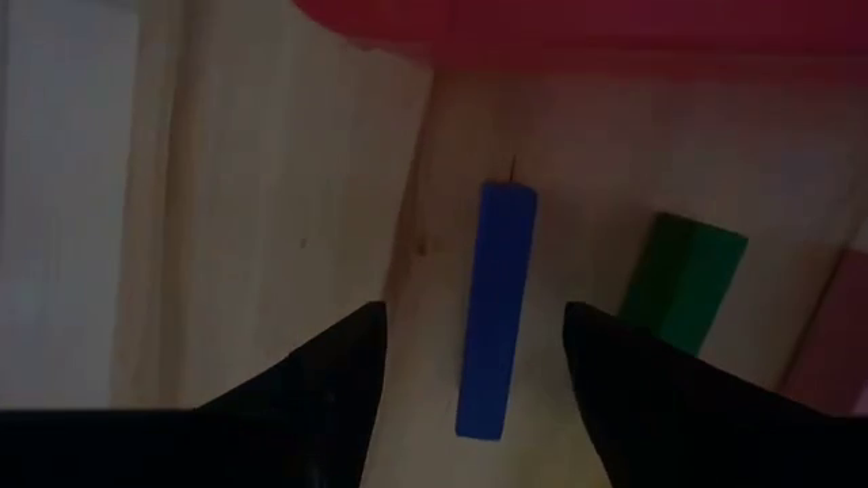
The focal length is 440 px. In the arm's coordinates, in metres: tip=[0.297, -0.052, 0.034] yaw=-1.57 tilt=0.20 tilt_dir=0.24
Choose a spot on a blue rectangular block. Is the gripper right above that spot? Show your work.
Blue rectangular block: at (495, 311)
Spot straight below the gripper: (474, 298)
Offset right in the image ~ 0.007 m
Offset up in the image ~ -0.004 m
Image right, in the arm's axes = (cos(yaw), sin(yaw)) = (cos(-1.57), sin(-1.57)) = (0.001, -1.000)
Image up, in the arm's axes = (-sin(yaw), cos(yaw)) = (1.000, 0.001)
Move = offset right * image right + offset up * image up = 0.007 * (0.001, -1.000) + (-0.004) * (1.000, 0.001) = (-0.004, -0.007) m
Goal = tip + move = (0.297, -0.052) + (-0.004, -0.007) = (0.293, -0.059) m
Length of the move = sqrt((-0.004)**2 + (-0.007)**2) = 0.008 m
Lined up (within 0.02 m)? 0.008 < 0.02, so yes
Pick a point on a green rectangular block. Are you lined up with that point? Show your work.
Green rectangular block: at (684, 282)
Spot straight below the gripper: (474, 298)
Offset right in the image ~ 0.062 m
Offset up in the image ~ 0.006 m
Image right, in the arm's axes = (cos(yaw), sin(yaw)) = (cos(-1.57), sin(-1.57)) = (0.001, -1.000)
Image up, in the arm's axes = (-sin(yaw), cos(yaw)) = (1.000, 0.001)
Move = offset right * image right + offset up * image up = 0.062 * (0.001, -1.000) + 0.006 * (1.000, 0.001) = (0.006, -0.062) m
Goal = tip + move = (0.297, -0.052) + (0.006, -0.062) = (0.303, -0.114) m
Length of the move = sqrt(0.006**2 + (-0.062)**2) = 0.062 m
Lined up (within 0.02 m)? 0.062 >= 0.02, so no
